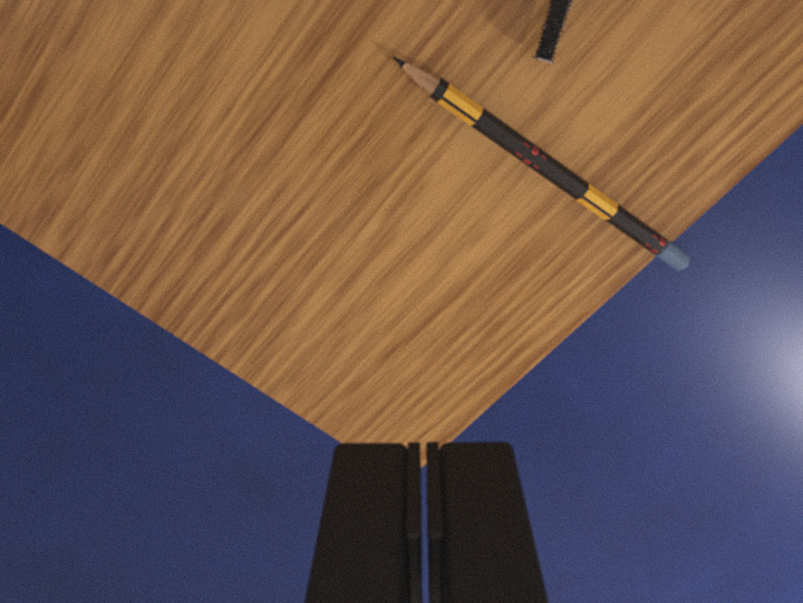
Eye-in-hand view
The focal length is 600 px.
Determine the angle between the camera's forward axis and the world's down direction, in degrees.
26
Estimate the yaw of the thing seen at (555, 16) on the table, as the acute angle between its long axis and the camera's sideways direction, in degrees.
77
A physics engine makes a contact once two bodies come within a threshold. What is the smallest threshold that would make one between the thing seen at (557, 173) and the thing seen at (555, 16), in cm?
2.2
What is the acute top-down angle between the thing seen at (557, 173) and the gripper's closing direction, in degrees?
35
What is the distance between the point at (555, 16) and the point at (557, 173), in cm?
5.2
